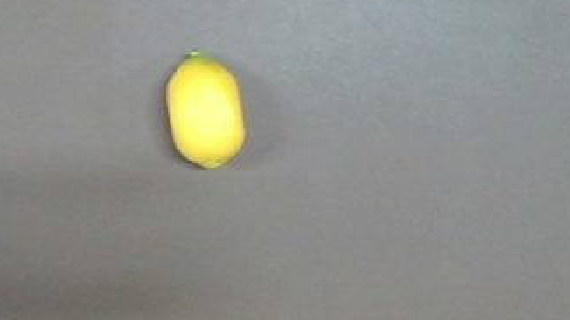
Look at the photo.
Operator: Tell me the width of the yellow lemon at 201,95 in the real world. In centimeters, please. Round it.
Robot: 5
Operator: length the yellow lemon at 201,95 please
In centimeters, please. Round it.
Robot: 9
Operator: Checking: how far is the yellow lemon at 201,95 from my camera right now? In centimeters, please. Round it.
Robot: 51
